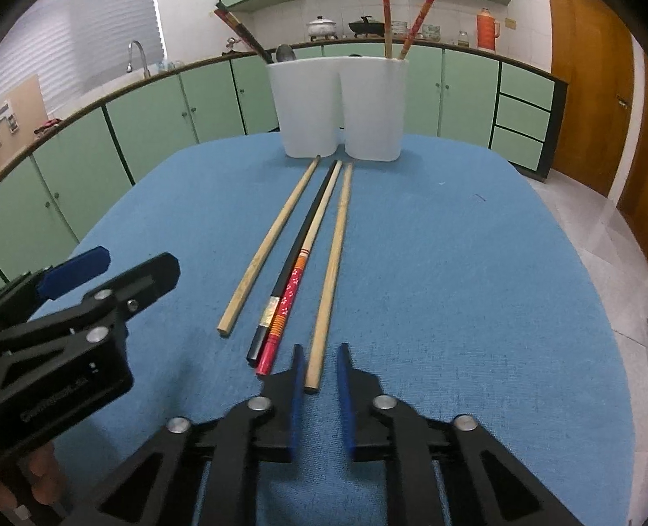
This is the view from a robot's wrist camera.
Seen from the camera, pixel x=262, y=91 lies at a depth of 1762mm.
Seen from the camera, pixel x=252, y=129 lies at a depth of 1832mm.
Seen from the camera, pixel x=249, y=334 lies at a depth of 140mm.
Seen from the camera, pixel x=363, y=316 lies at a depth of 144mm.
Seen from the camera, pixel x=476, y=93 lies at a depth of 1230mm.
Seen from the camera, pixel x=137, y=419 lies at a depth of 100mm.
